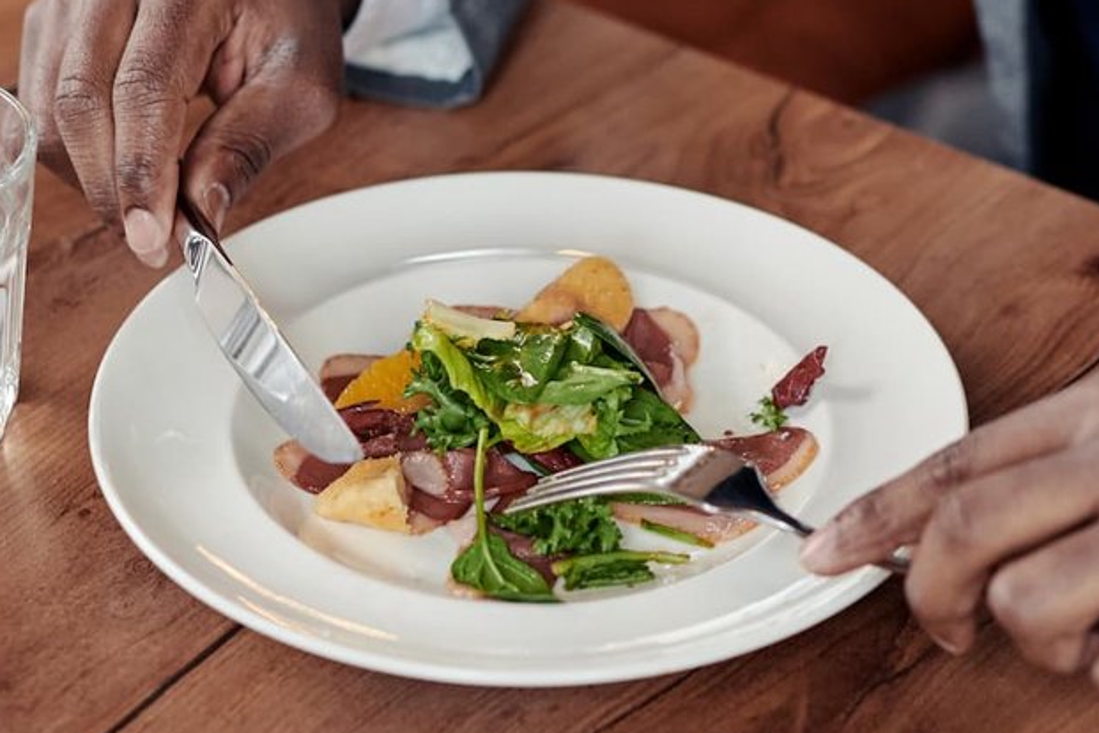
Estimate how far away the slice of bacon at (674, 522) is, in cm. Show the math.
Edge pixels: (610, 506), (745, 535)
Physical size ≈ 5.7 cm
Size in pixels = √((745 − 610)² + (535 − 506)²) = 138 px
Focal length ≈ 2500 px
Depth = focal length × physical size / size in pixels = 2500 × 5.7 / 138 = 103.3 cm
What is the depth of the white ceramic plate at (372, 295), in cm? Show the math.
Edge pixels: (85, 426), (970, 426)
Physical size ≈ 37.9 cm
Size in pixels = 970 − 85 = 885 px
Depth = focal length × physical size / size in pixels = 2500 × 37.9 / 885 = 107.1 cm
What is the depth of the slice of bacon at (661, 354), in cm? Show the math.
Edge pixels: (633, 307), (693, 402)
Physical size ≈ 5.0 cm
Size in pixels = √((693 − 633)² + (402 − 307)²) = 112 px
Depth = focal length × physical size / size in pixels = 2500 × 5.0 / 112 = 111.6 cm
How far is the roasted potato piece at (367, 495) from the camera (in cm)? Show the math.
Edge pixels: (314, 504), (408, 504)
Physical size ≈ 3.8 cm
Size in pixels = 408 − 314 = 94 px
Depth = focal length × physical size / size in pixels = 2500 × 3.8 / 94 = 101.1 cm
